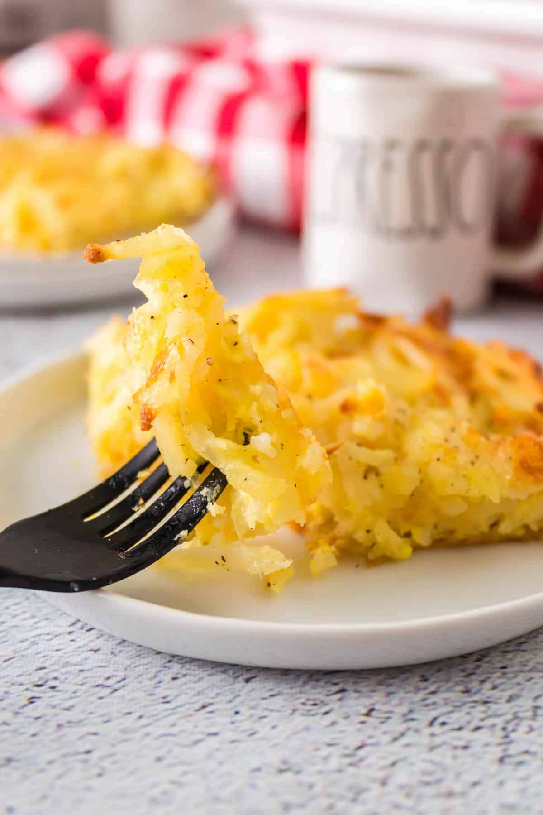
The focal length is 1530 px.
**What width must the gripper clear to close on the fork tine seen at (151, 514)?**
4 mm.

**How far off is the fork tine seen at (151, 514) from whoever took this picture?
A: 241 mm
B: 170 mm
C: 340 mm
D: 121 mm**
C

